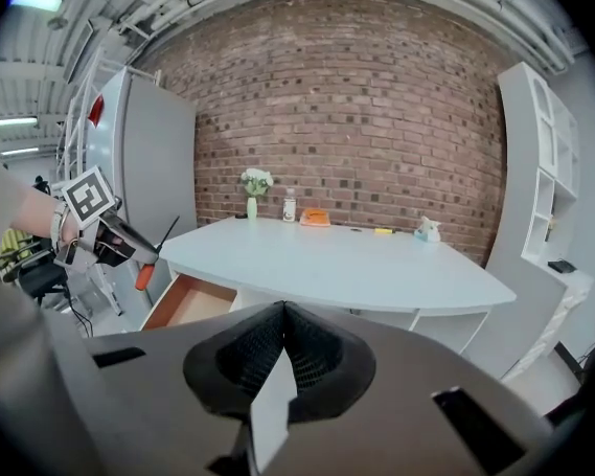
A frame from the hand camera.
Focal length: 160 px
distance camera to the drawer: 21.1 inches.
